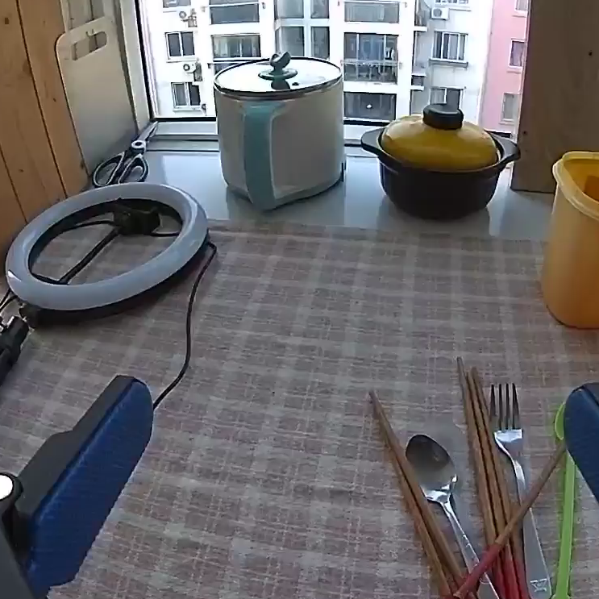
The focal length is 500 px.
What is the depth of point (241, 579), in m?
0.261
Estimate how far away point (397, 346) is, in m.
0.436
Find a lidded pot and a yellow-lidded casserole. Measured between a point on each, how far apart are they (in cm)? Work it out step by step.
Lidded pot: pixel (282, 138), depth ≈ 56.9 cm
Yellow-lidded casserole: pixel (439, 162), depth ≈ 56.6 cm
Offset across the image ≈ 18.5 cm
Depth offset = 56.9 − 56.6 = 0.3 cm
Total distance = √(offset across the image² + depth offset²) = √(18.5² + 0.3²) = 18.5 cm
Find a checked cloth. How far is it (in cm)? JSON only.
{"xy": [270, 380], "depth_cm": 40.3}
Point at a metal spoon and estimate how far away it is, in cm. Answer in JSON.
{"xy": [435, 472], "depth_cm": 32.9}
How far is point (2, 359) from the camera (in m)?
0.371
